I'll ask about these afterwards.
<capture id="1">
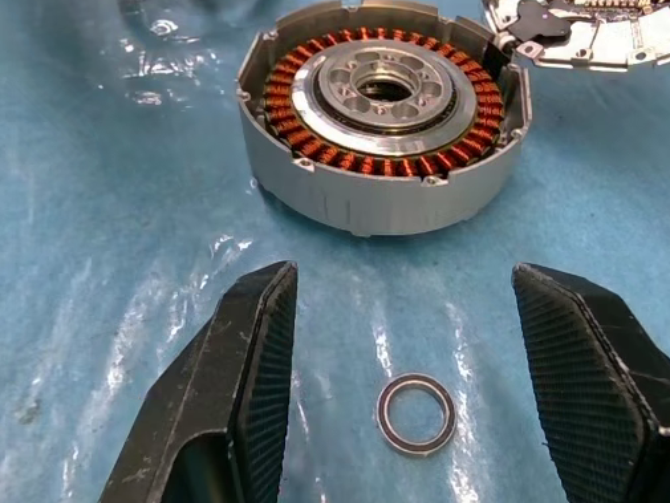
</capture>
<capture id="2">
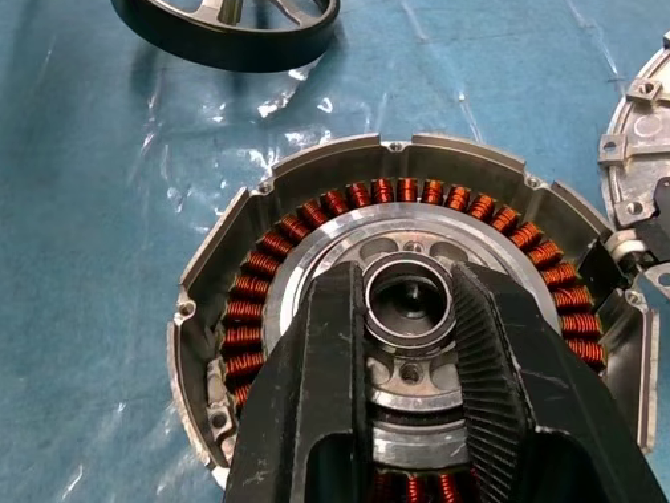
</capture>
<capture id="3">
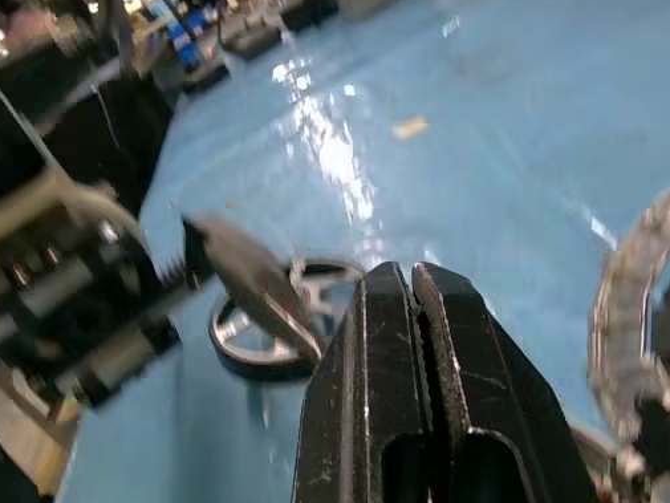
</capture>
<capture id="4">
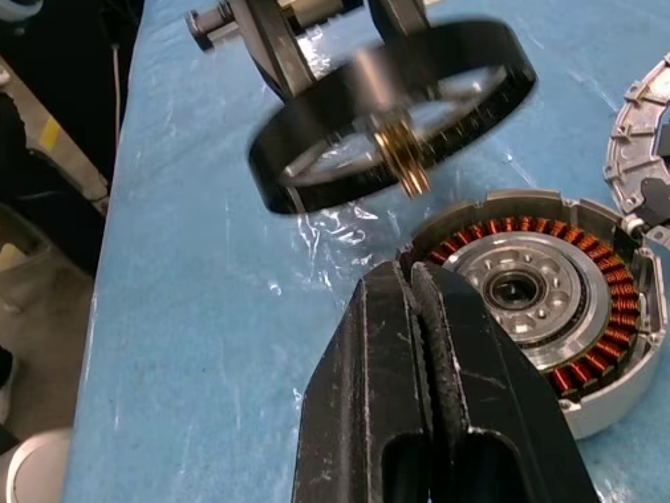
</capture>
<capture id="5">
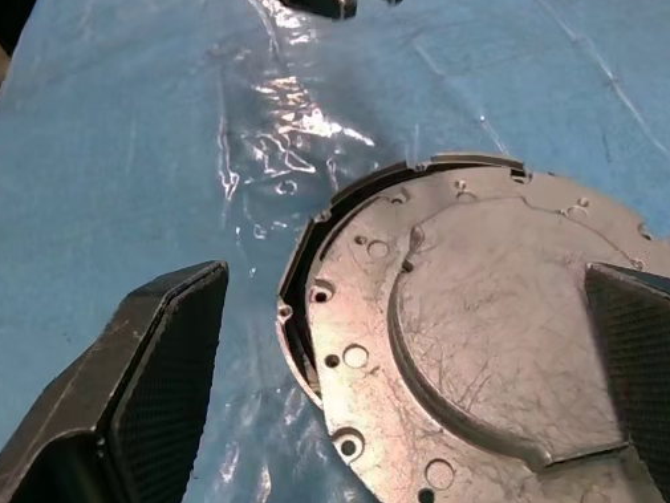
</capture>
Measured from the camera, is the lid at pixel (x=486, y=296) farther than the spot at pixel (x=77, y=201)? no
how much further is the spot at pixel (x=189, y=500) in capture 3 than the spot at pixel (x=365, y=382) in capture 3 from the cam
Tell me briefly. 0.173 metres behind.
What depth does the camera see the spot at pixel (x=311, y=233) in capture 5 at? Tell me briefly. 0.145 metres or so.
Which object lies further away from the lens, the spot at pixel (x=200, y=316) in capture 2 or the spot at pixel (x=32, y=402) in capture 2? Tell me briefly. The spot at pixel (x=32, y=402) in capture 2, by depth.
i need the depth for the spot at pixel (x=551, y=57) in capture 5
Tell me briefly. About 0.242 metres.
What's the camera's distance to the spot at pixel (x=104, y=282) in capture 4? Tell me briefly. Around 0.310 metres.
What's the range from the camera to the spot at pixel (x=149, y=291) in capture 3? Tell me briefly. Approximately 0.182 metres.
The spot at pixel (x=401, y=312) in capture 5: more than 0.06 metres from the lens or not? yes
